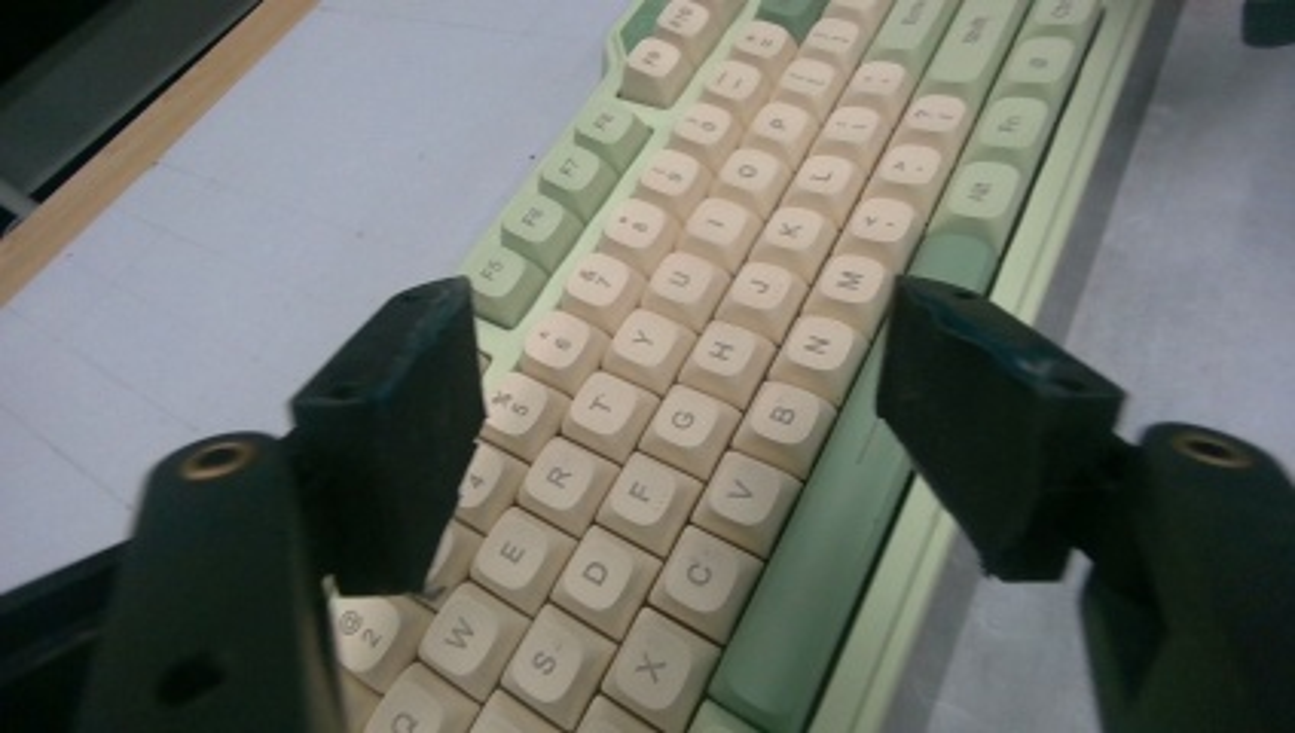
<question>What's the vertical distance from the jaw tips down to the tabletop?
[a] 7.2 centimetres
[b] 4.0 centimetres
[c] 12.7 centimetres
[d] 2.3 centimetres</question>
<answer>a</answer>
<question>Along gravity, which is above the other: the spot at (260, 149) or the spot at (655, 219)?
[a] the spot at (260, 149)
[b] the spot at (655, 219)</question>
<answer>b</answer>
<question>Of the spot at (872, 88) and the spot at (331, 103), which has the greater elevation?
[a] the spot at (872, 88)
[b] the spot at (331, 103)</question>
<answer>a</answer>
